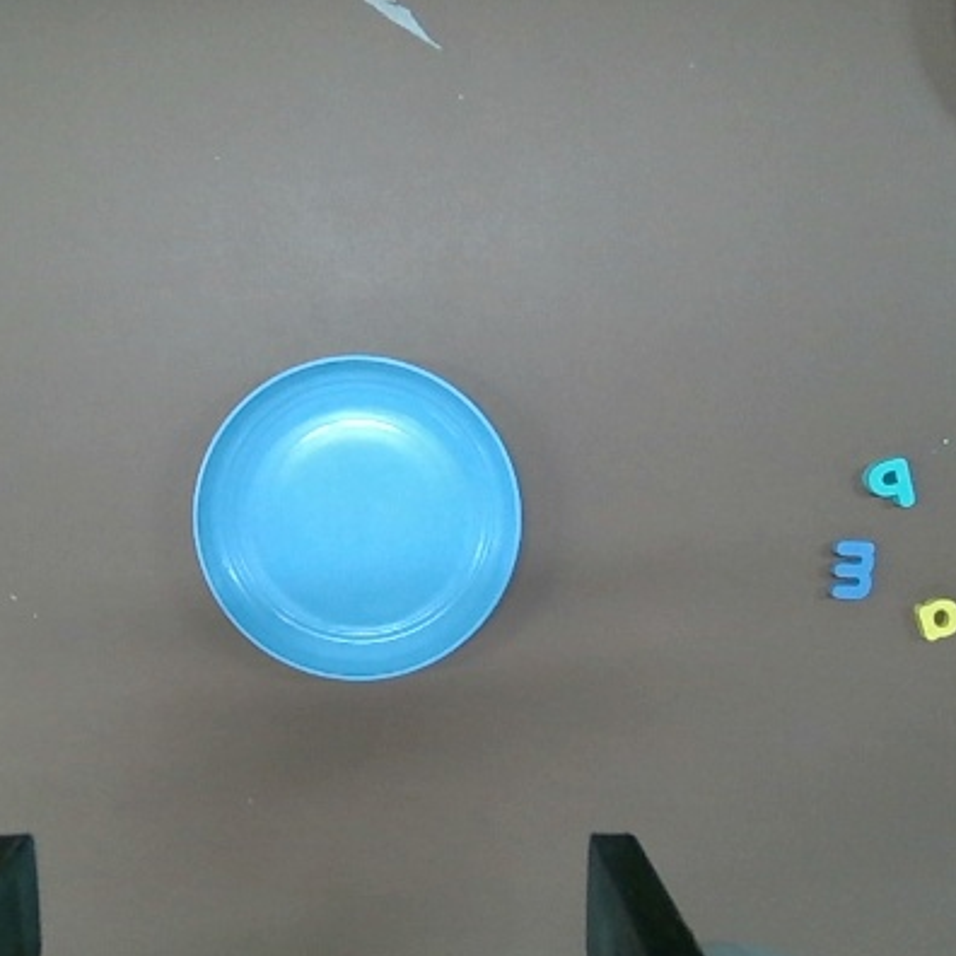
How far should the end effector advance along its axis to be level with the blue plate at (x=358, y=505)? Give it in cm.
~41.4 cm
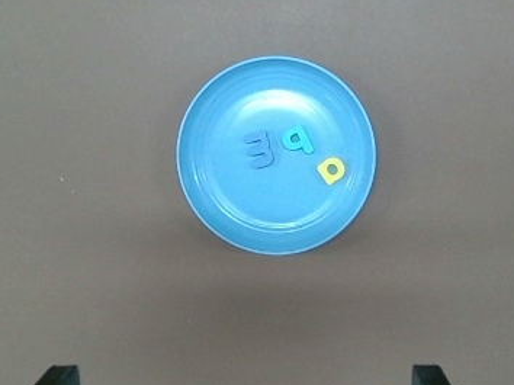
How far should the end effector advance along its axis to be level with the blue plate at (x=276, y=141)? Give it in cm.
~41.0 cm
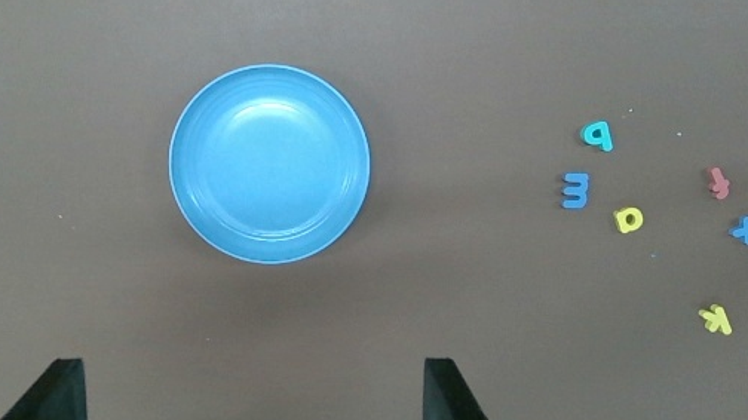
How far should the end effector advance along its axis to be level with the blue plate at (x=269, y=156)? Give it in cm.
~41.4 cm
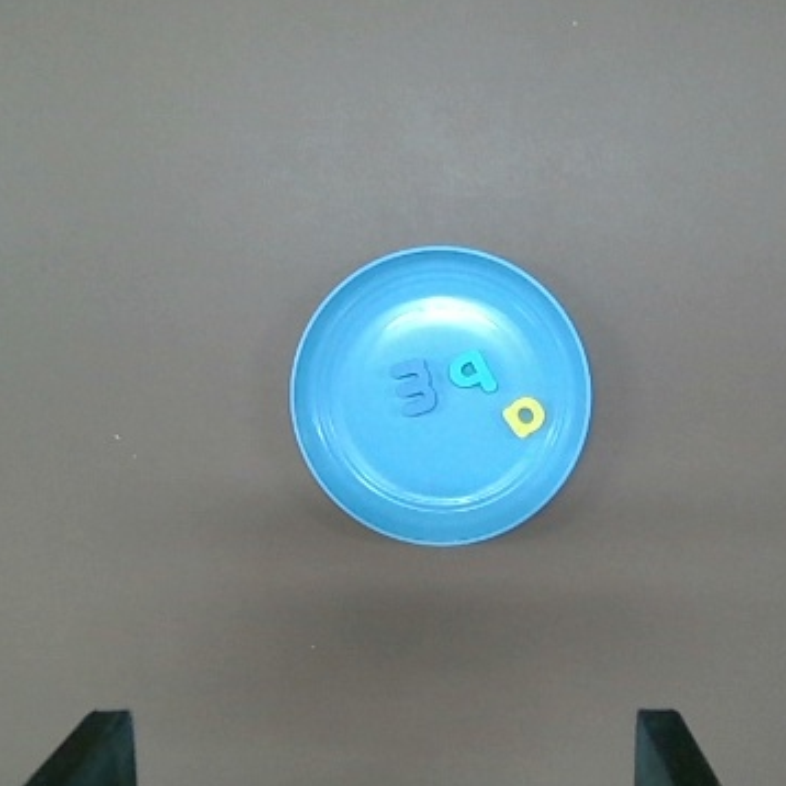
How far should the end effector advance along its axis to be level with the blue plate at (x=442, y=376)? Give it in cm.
~41.1 cm
